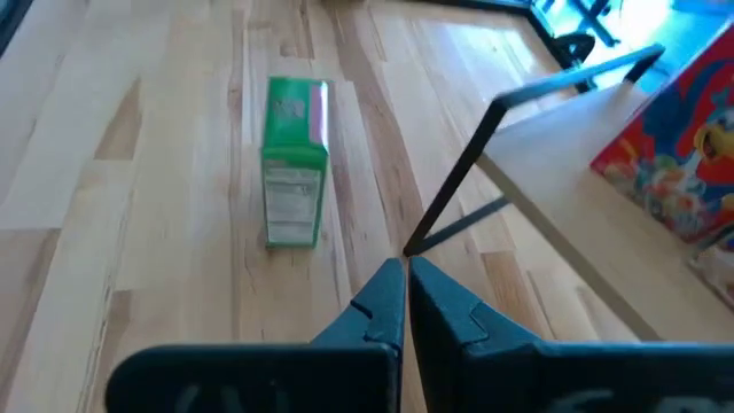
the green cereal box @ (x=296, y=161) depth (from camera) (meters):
0.229
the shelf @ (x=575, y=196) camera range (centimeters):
22.1
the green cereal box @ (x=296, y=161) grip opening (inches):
1.6
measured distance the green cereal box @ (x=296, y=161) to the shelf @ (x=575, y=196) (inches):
6.6
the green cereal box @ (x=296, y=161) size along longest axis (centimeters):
13.5
